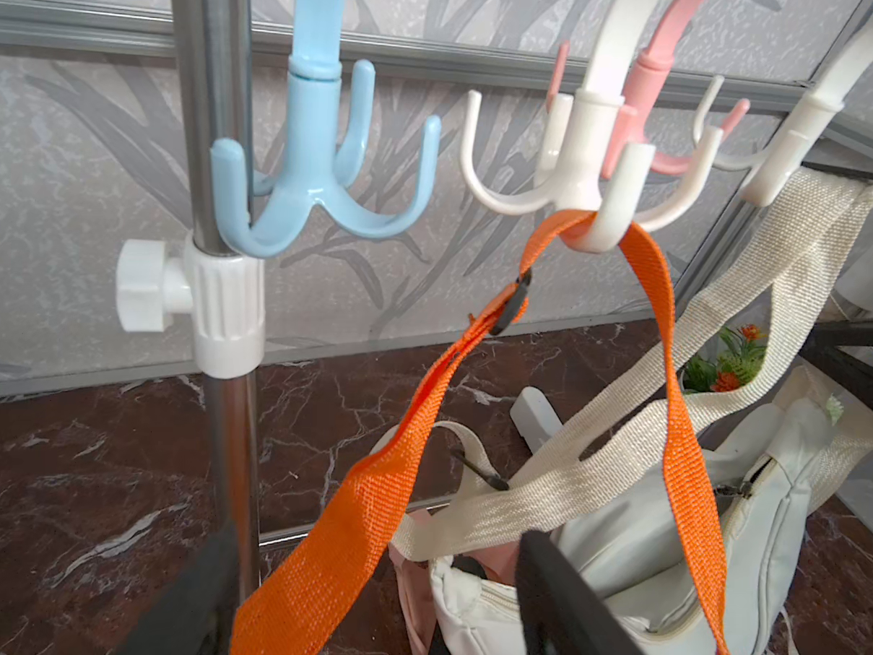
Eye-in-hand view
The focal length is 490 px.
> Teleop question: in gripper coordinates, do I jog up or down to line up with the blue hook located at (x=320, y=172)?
up
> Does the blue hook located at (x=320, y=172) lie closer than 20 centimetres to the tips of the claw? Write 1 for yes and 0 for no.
1
